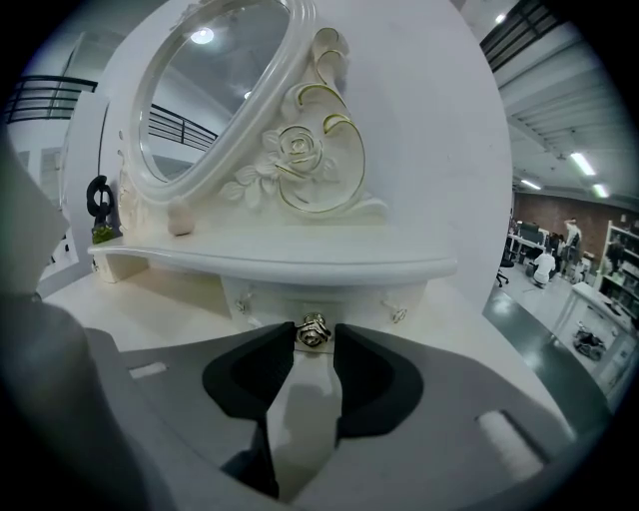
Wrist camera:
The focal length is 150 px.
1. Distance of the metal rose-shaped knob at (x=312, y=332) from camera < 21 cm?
Yes
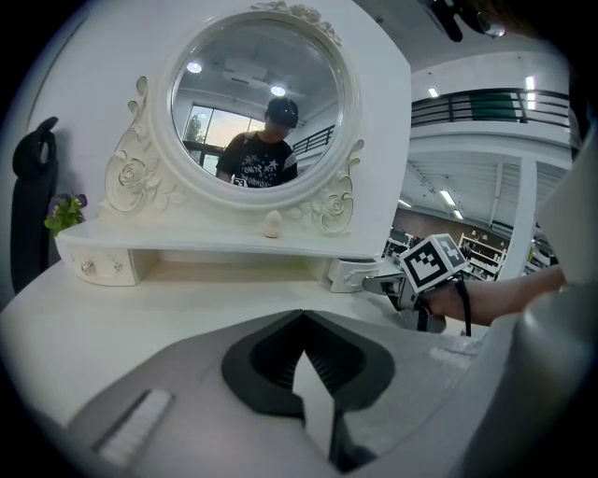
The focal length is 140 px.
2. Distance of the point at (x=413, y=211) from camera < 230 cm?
No
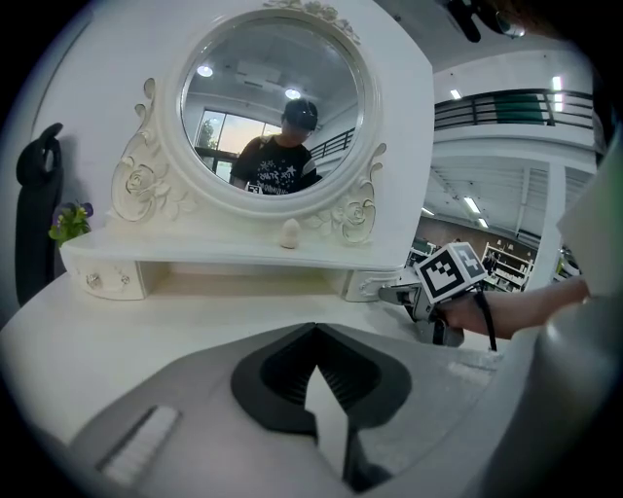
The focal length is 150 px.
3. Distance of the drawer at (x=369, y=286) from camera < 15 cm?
No
